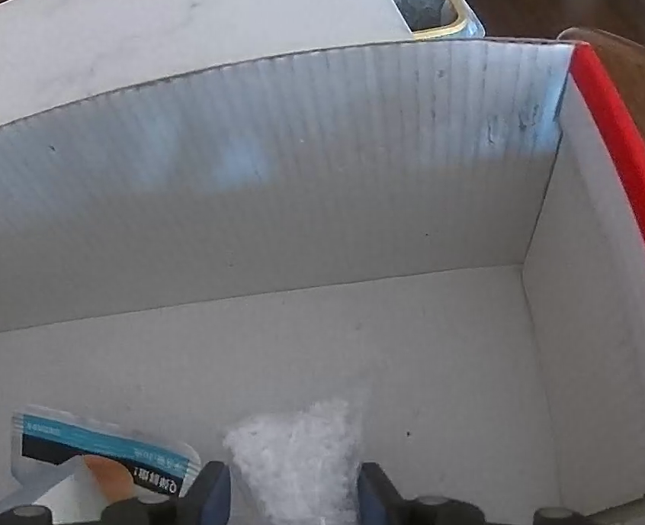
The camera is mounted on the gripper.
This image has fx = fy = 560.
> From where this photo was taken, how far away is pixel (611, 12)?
about 144.3 cm
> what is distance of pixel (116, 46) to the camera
about 31.3 cm
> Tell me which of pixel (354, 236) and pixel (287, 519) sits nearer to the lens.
pixel (287, 519)
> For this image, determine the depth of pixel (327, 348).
about 19.5 cm
